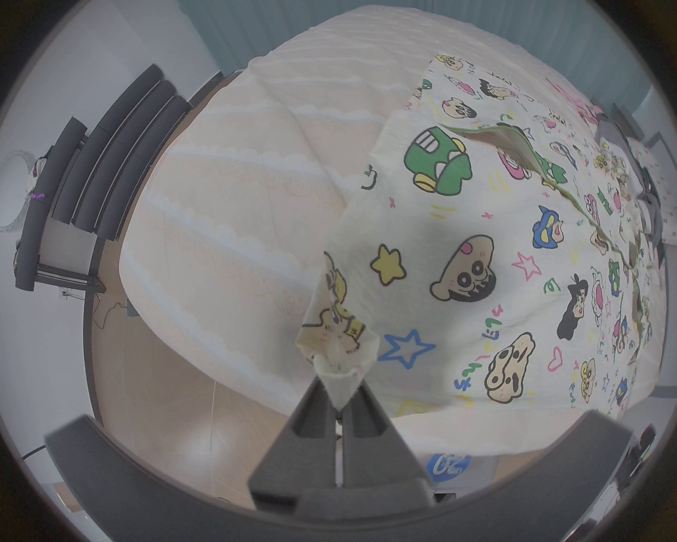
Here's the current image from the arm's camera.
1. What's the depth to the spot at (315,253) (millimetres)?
118 millimetres
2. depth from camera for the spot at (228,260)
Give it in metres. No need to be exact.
0.13 metres
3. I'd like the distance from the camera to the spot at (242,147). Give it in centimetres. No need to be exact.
15 centimetres
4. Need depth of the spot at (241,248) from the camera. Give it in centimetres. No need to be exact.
13 centimetres
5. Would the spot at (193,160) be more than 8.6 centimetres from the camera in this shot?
Yep
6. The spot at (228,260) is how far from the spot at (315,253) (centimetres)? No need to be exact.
7 centimetres
